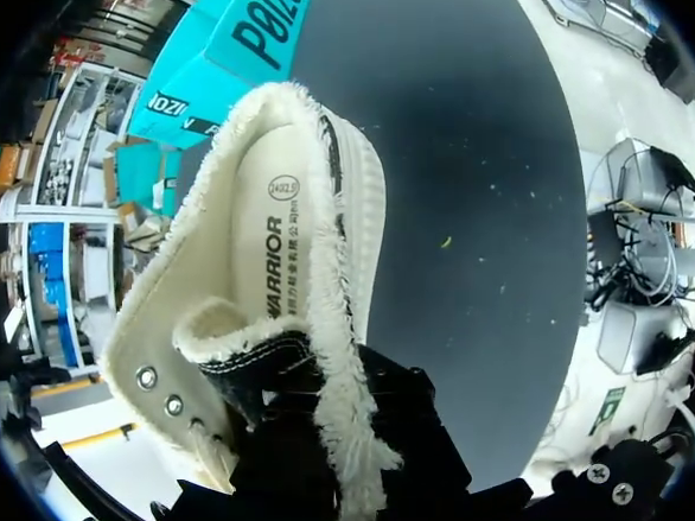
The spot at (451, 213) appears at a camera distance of 22.2 centimeters.
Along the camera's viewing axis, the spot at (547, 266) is 18.2 centimeters out.
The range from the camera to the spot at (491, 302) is 20.6 centimeters.
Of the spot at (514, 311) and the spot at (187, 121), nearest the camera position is the spot at (514, 311).
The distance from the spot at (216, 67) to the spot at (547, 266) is 41.0 centimeters.
